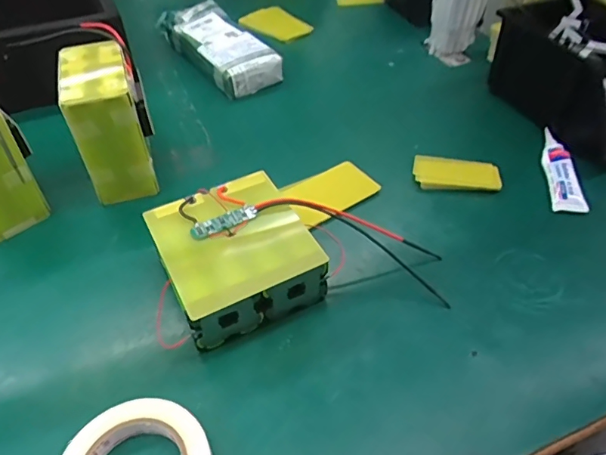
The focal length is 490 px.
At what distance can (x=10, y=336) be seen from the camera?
48.8cm

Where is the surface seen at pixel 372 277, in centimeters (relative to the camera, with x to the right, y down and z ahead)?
(7.3, 5.3, 51.5)

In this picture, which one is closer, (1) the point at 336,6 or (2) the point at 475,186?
(2) the point at 475,186

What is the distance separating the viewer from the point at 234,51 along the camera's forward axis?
0.785 meters

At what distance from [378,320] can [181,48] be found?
615 mm

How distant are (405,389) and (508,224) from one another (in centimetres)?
24.9

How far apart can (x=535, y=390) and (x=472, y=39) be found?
65.6cm

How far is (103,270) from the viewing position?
537 mm

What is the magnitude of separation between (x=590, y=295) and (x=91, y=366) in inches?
19.38

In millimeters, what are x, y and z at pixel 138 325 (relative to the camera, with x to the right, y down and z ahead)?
(-162, 96, 482)

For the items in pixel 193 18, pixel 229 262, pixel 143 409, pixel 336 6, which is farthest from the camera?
pixel 336 6

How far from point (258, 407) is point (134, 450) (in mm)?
105

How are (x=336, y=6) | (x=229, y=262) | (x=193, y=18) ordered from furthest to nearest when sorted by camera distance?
(x=336, y=6)
(x=193, y=18)
(x=229, y=262)

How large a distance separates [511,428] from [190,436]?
262 mm

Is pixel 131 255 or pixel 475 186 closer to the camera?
pixel 131 255

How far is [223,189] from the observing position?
0.510m

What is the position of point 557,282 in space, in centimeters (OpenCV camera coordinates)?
(26.3, 5.7, 50.7)

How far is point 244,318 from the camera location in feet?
1.497

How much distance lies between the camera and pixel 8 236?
1.864 ft

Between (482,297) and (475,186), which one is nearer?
(482,297)

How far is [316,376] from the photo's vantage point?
0.448 m

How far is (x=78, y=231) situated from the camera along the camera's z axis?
587 millimetres

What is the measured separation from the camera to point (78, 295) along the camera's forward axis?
51.7 centimetres
